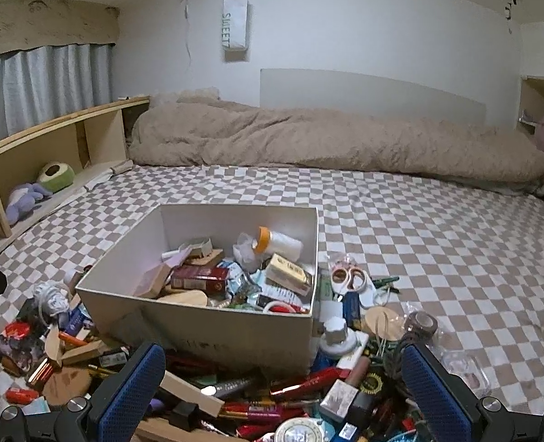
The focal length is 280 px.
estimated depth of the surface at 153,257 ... 50.4 cm
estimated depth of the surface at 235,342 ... 28.5 cm
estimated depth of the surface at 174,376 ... 25.8 cm
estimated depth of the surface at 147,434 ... 19.2 cm
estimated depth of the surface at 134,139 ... 115.8 cm
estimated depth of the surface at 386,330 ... 33.9 cm
